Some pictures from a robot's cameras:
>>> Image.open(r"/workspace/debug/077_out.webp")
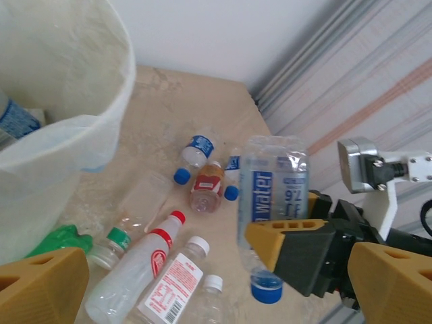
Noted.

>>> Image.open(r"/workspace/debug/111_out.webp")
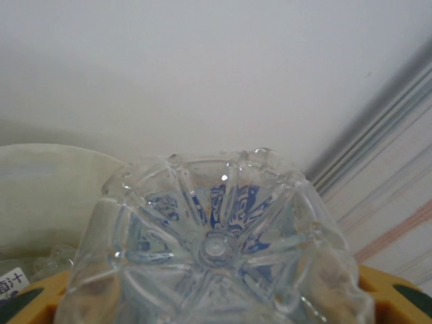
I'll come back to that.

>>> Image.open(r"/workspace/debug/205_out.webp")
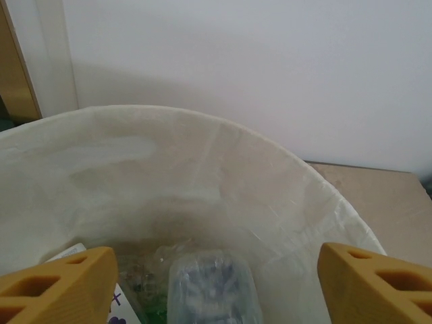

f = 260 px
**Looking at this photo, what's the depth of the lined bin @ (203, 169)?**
220 mm

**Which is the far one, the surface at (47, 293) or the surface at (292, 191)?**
the surface at (292, 191)

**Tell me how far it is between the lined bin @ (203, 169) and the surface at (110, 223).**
113 mm

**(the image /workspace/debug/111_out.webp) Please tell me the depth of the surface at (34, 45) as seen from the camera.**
433 mm

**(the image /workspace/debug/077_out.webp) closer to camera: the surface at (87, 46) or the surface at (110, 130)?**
the surface at (110, 130)

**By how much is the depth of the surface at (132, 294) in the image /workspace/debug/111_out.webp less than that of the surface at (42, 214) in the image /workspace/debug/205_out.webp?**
124 mm

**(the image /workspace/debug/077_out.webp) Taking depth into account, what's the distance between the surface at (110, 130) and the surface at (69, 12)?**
164 mm

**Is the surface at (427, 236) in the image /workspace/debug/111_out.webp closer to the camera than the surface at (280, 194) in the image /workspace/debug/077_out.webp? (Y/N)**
N

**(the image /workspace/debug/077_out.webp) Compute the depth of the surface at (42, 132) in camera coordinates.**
144 mm

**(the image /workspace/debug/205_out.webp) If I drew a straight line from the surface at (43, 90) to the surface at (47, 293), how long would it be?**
450 mm

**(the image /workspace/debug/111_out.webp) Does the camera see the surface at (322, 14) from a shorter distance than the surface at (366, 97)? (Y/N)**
Y

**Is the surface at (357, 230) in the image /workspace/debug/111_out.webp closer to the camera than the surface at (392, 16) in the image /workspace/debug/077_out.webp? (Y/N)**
N

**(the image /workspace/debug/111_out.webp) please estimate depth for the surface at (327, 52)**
625 mm

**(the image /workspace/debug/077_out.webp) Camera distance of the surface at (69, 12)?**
257 mm

